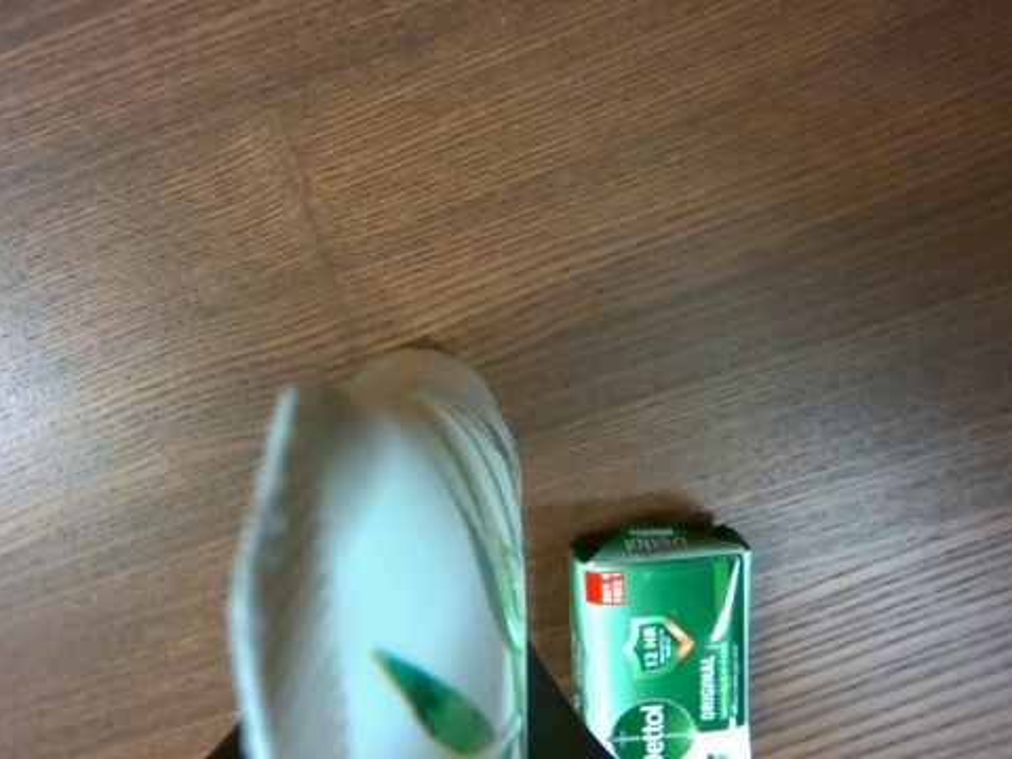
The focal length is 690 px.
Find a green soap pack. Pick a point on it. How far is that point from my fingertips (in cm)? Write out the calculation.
Where the fingertips would meet: at (426, 628), depth ≈ 9.5 cm
Green soap pack: at (660, 578), depth ≈ 21.6 cm
Ahead = object depth - fingertip depth = 21.6 - 9.5 = 12.1 cm
Right of the fingertips ≈ 7.4 cm
Down from the fingertips ≈ 2.9 cm
Straight-line distance = sqrt(ahead^2 + right^2 + down^2) = sqrt(12.1^2 + 7.4^2 + 2.9^2) = 14.5 cm
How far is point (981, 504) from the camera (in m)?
0.241
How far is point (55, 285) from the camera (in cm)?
22.8
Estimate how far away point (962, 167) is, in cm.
22.3
